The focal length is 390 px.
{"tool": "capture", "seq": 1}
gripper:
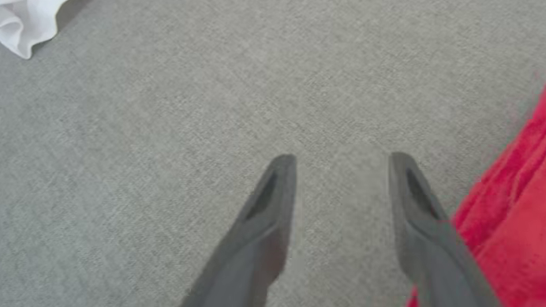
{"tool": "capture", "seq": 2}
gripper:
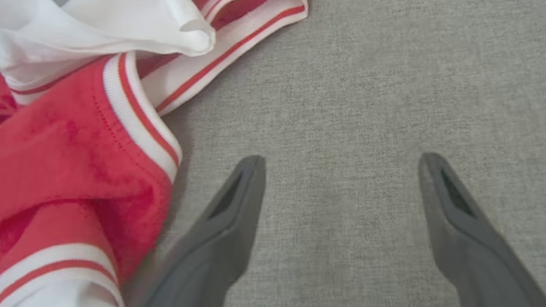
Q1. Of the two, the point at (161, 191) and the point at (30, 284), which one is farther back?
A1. The point at (161, 191).

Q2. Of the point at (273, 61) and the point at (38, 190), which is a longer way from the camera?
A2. The point at (273, 61).

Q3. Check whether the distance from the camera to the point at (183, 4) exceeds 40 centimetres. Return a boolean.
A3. False

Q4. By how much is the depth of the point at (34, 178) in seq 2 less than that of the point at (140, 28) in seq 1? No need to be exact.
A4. 8 centimetres.

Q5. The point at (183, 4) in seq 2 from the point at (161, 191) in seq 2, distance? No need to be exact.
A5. Roughly 8 centimetres.

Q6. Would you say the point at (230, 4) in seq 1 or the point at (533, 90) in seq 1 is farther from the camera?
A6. The point at (230, 4) in seq 1.

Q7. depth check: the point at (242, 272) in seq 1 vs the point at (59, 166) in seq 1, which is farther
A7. The point at (59, 166) in seq 1.

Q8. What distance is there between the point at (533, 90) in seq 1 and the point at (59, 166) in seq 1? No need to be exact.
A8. Roughly 25 centimetres.

